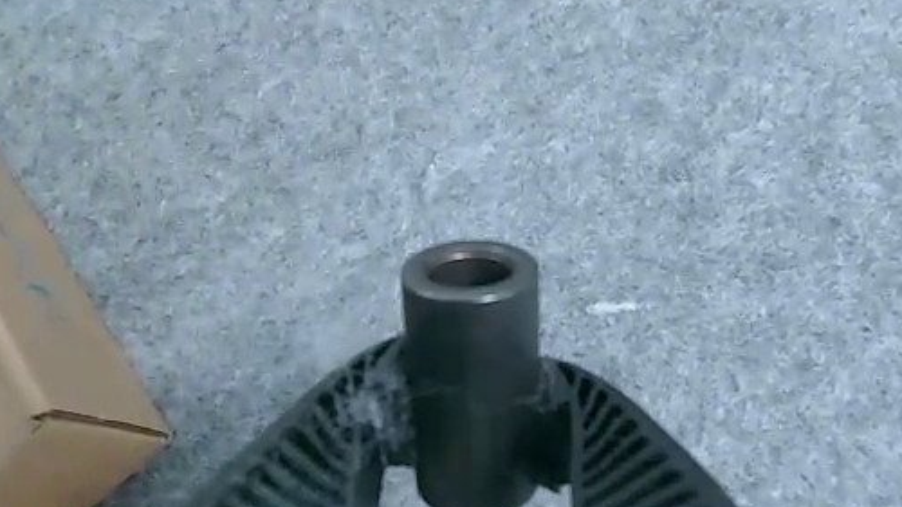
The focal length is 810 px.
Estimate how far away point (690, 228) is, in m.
0.22
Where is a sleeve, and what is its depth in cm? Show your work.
Location: (468, 358)
Edge pixels: (408, 388), (542, 370)
Span in the image = √((542 - 408)² + (388 - 370)²) = 135 px
Real span ≈ 1.9 cm
Depth = focal length · real span / span in the image = 810 · 1.9 / 135 = 11.4 cm
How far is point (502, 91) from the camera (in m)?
0.25
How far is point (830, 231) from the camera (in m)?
0.22
